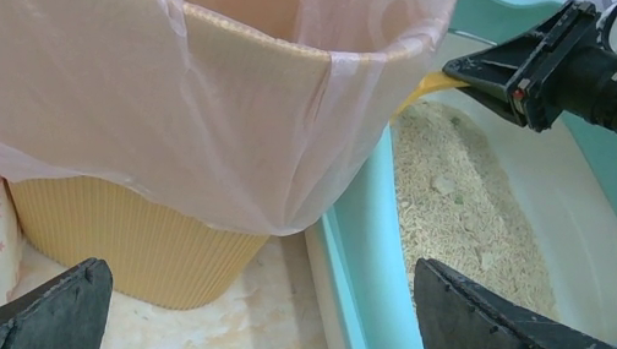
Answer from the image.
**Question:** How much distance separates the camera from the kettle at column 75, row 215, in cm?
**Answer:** I can't find the kettle in this picture.

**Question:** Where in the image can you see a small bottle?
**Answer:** I can't find the small bottle in this picture.

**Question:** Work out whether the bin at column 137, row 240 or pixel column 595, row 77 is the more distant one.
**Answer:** pixel column 595, row 77

